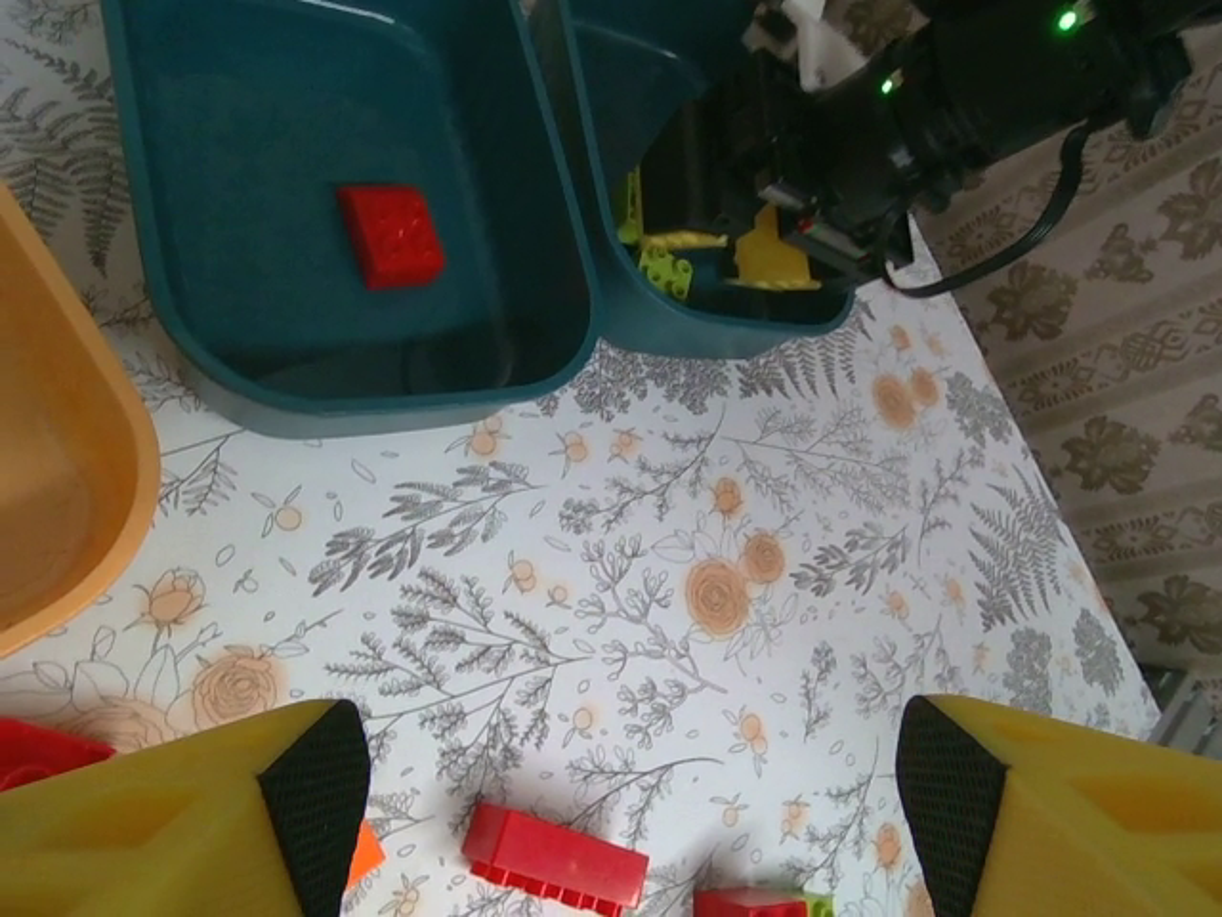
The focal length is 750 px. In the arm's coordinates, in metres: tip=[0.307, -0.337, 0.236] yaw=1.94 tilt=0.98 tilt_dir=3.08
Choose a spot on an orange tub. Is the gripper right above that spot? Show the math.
Orange tub: pixel (58, 478)
Spot straight below the gripper: (312, 759)
Offset right in the image ≈ -0.095 m
Offset up in the image ≈ 0.088 m
Image right, in the arm's axes = (cos(yaw), sin(yaw)) = (cos(1.94), sin(1.94)) = (-0.361, 0.933)
Image up, in the arm's axes = (-sin(yaw), cos(yaw)) = (-0.933, -0.361)
Move = offset right × image right + offset up × image up = -0.095 × (-0.361, 0.933) + 0.088 × (-0.933, -0.361) = (-0.048, -0.120) m
Goal = tip + move = (0.307, -0.337) + (-0.048, -0.120) = (0.259, -0.457) m
Length of the move = √((-0.048)² + (-0.120)²) = 0.129 m
Lined up (within 0.02 m)? 0.129 ≥ 0.02, so no
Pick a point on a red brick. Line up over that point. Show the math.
Red brick: pixel (552, 860)
Spot straight below the gripper: (312, 759)
Offset right in the image ≈ 0.082 m
Offset up in the image ≈ -0.034 m
Image right, in the arm's axes = (cos(yaw), sin(yaw)) = (cos(1.94), sin(1.94)) = (-0.361, 0.933)
Image up, in the arm's axes = (-sin(yaw), cos(yaw)) = (-0.933, -0.361)
Move = offset right × image right + offset up × image up = 0.082 × (-0.361, 0.933) + (-0.034) × (-0.933, -0.361) = (0.002, 0.089) m
Goal = tip + move = (0.307, -0.337) + (0.002, 0.089) = (0.309, -0.248) m
Length of the move = √(0.002² + 0.089²) = 0.089 m
Lined up to begin with (within 0.02 m)? 0.089 ≥ 0.02, so no
